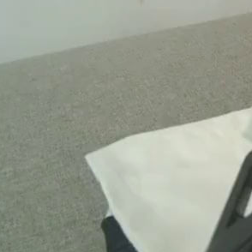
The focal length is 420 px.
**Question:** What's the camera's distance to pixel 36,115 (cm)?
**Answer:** Roughly 35.4 centimeters from the viewpoint.

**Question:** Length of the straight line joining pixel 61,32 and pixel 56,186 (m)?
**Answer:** Around 0.365 meters, point to point.

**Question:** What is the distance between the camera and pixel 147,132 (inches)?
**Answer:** About 11.9 inches.

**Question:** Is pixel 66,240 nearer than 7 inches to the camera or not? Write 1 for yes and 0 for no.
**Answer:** 0

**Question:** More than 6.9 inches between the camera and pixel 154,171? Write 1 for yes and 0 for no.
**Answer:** 1

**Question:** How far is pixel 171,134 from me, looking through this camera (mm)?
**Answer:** Roughly 271 millimeters from the viewpoint.

